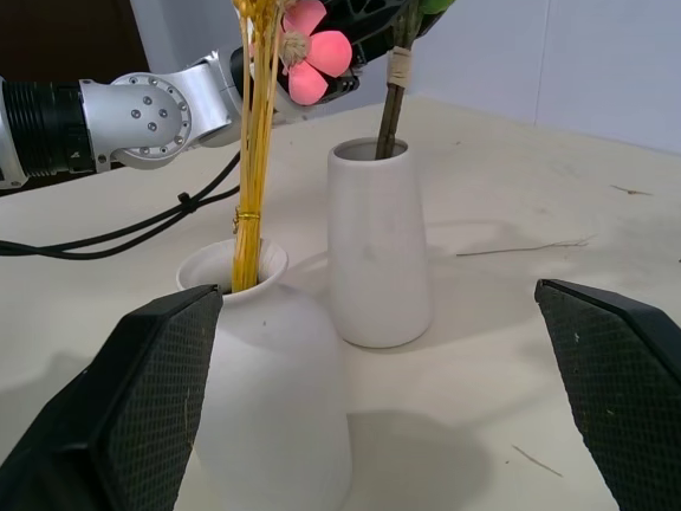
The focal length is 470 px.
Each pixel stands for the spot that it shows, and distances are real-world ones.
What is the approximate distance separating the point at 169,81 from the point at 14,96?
89 mm

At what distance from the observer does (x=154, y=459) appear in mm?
67

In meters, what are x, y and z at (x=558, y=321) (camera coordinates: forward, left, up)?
(0.094, -0.044, -0.013)

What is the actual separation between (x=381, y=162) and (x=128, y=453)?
0.767 feet

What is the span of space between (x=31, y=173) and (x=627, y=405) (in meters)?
0.320

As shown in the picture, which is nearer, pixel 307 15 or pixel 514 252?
pixel 307 15

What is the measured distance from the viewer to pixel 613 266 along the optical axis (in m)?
0.393

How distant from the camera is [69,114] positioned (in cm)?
27.3

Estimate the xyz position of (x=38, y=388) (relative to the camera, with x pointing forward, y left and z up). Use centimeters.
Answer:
(33.5, 21.9, -9.7)

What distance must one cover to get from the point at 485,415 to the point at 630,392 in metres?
0.216

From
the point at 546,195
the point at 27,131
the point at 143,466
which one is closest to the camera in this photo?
the point at 143,466

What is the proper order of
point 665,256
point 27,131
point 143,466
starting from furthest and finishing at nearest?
point 665,256 > point 27,131 > point 143,466

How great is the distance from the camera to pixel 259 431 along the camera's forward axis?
0.613ft

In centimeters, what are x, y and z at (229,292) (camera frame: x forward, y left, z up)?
(20.8, 4.9, -1.7)

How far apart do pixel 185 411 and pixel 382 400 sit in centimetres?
22.7

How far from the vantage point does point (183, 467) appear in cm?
7.7

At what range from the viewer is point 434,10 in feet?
0.748

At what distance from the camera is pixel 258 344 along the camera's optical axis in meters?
0.180

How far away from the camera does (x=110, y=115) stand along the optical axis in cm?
28.4

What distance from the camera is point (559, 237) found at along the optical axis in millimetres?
443

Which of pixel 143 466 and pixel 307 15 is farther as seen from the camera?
pixel 307 15

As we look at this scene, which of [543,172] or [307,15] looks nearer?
[307,15]
